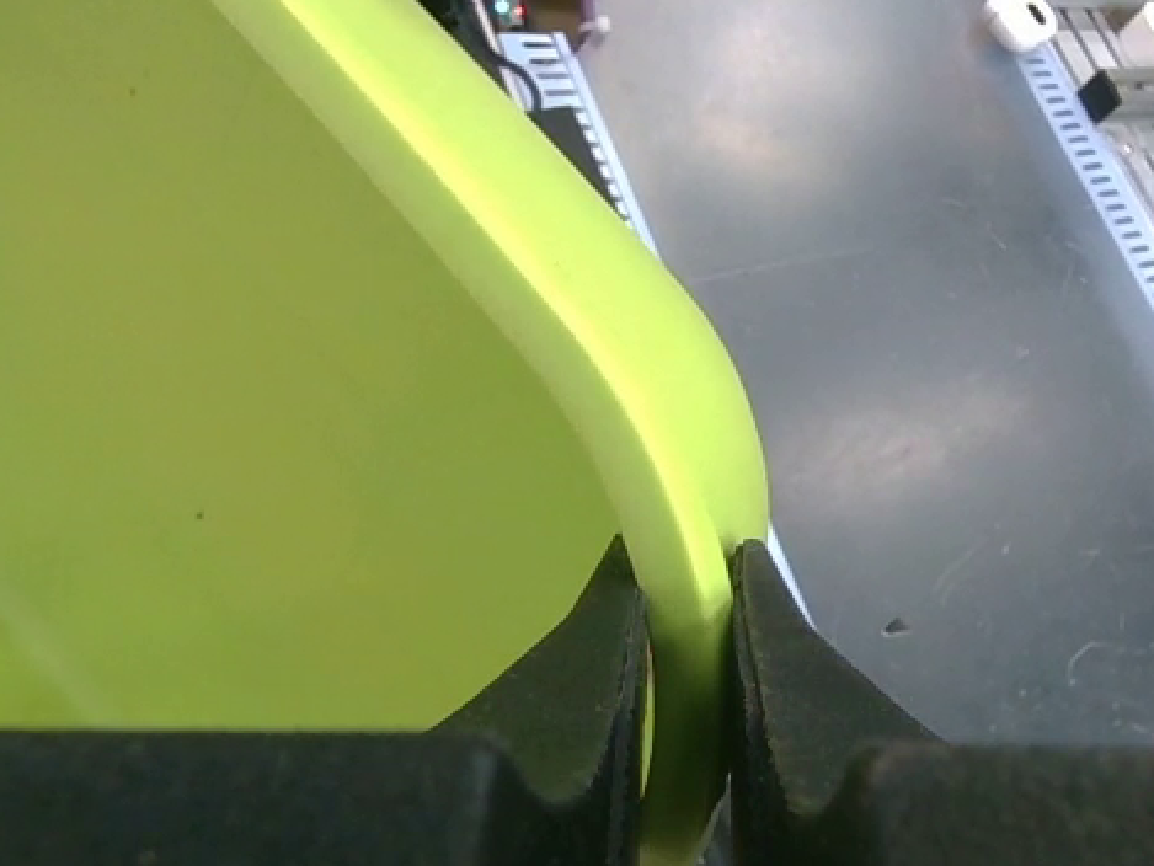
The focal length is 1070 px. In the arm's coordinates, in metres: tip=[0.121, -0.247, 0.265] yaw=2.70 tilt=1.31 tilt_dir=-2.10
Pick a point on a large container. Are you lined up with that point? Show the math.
Large container: pixel (178, 380)
Spot straight below the gripper: (688, 560)
Gap right in the image ≈ -0.082 m
Gap up in the image ≈ 0.045 m
Image right, in the arm's axes = (cos(yaw), sin(yaw)) = (cos(2.70), sin(2.70)) = (-0.904, 0.427)
Image up, in the arm's axes = (-sin(yaw), cos(yaw)) = (-0.427, -0.904)
Move = gap right · image right + gap up · image up = -0.082 · (-0.904, 0.427) + 0.045 · (-0.427, -0.904) = (0.055, -0.076) m
Target = tip + move = (0.121, -0.247) + (0.055, -0.076) = (0.176, -0.323) m
Distance to move = √(0.055² + (-0.076)²) = 0.094 m
Lined up (within 0.02 m)? 0.094 ≥ 0.02, so no
